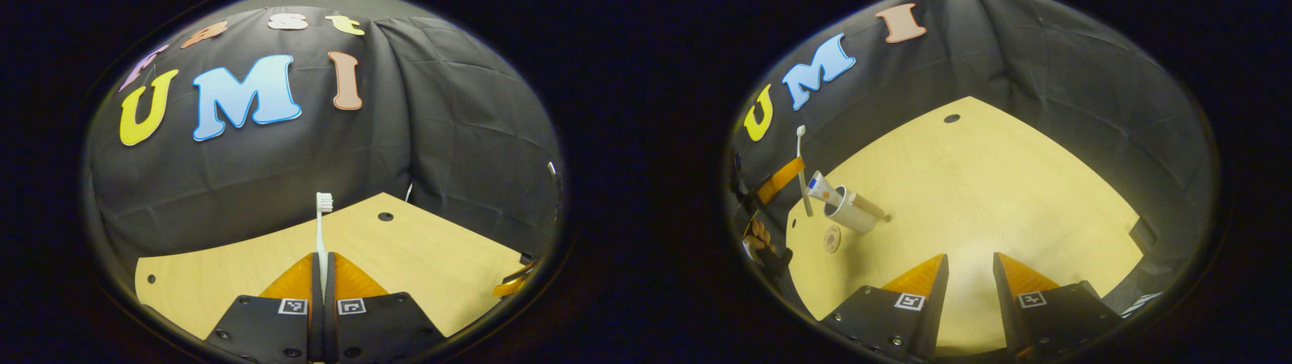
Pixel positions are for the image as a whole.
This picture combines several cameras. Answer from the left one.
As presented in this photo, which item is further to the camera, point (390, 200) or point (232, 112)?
point (390, 200)

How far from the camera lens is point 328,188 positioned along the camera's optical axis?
0.634 metres

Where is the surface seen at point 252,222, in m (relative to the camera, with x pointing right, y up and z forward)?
(-0.267, -0.155, 0.563)

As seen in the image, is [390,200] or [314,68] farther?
[390,200]

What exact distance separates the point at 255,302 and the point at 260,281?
0.343 metres

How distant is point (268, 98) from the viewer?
0.462 metres

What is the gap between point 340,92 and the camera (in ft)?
1.744

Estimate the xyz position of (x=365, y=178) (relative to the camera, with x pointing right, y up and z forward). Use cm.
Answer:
(19.3, 4.4, 69.8)

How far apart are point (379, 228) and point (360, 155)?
34.6 centimetres

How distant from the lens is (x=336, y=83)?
0.515 metres

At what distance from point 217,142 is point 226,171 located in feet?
0.377

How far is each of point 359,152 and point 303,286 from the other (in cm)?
63.5

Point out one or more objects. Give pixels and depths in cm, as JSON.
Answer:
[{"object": "booth wall", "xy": [252, 167], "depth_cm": 51.9}, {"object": "desk", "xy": [227, 273], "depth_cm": 31.1}, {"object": "toothbrush", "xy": [322, 253], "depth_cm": 12.4}]

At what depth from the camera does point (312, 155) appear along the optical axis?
1.928ft

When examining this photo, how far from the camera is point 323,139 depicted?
0.570 metres

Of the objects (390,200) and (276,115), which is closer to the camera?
(276,115)

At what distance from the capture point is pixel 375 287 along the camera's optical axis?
0.248 ft

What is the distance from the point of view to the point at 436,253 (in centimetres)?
33.3
